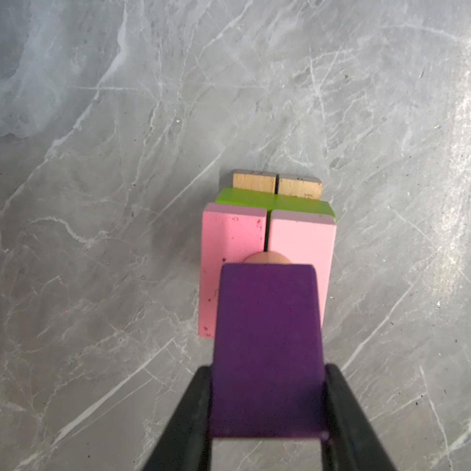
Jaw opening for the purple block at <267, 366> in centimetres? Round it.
My estimate is 3 cm.
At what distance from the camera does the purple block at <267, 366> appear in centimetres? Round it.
About 9 cm from the camera.
